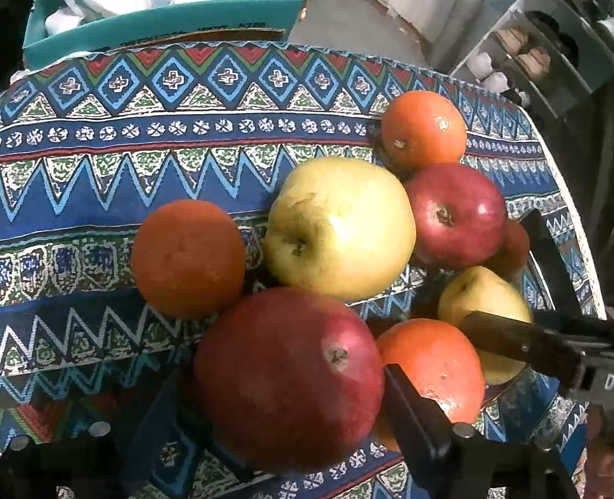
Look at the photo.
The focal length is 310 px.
Q1. How far away does the worktop @ (80, 228) sit from the point where this was shot (cm)?
A1. 11.3

Q2. How far from the camera would you say the big red apple @ (288, 378) is (cm)?
A2. 8.0

Q3. How far back from the spot at pixel (363, 357) is the spot at pixel (225, 160) along the optical axis (cm)?
A3. 7.6

Q4. So how far away from us is the large yellow apple @ (338, 228) in this picture (cm)?
A4. 11.2

Q5. I need the depth offset of the spot at pixel (398, 49) relative to the spot at pixel (54, 304), please. Measure in cm.
A5. 99.8

Q6. Guess how far the spot at pixel (376, 357) is from the lens. Measure in cm.
A6. 9.7

